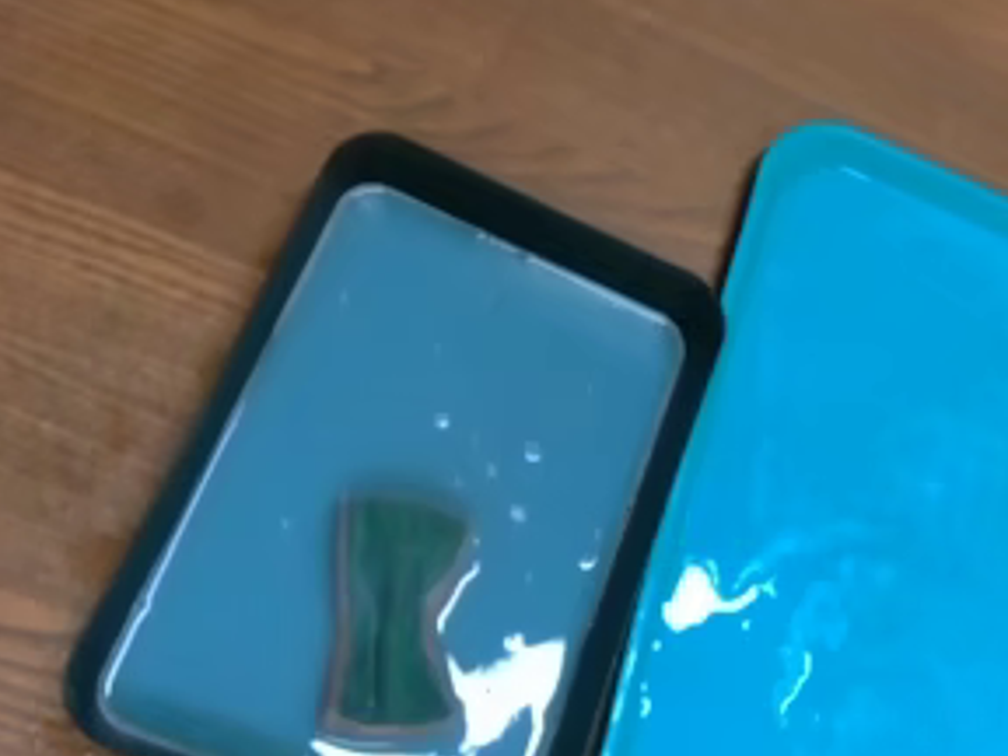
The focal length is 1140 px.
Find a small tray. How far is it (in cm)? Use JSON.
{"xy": [351, 645], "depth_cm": 45.3}
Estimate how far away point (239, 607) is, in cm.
44.4
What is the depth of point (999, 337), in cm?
59.9
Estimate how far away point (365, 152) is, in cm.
50.2
